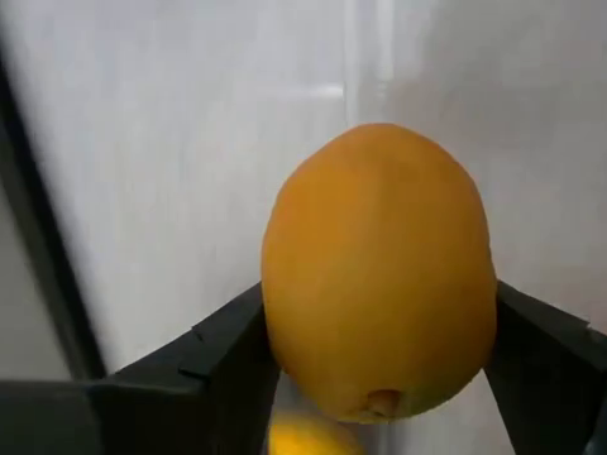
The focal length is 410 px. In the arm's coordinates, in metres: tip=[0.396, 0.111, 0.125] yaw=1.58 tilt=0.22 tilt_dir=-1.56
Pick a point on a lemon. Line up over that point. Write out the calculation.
Lemon: at (378, 273)
Going straight down, the gripper lands at: (379, 303)
Offset right in the picture ~ 0.003 m
Offset up in the picture ~ 0.022 m
Picture right, in the arm's axes = (cos(yaw), sin(yaw)) = (cos(1.58), sin(1.58)) = (-0.009, 1.000)
Picture up, in the arm's axes = (-sin(yaw), cos(yaw)) = (-1.000, -0.009)
Move = offset right * picture right + offset up * picture up = 0.003 * (-0.009, 1.000) + 0.022 * (-1.000, -0.009) = (-0.022, 0.003) m
Target = tip + move = (0.396, 0.111) + (-0.022, 0.003) = (0.374, 0.114) m
Length of the move = sqrt((-0.022)**2 + 0.003**2) = 0.022 m
Lined up already (within 0.02 m)? 0.022 >= 0.02, so no
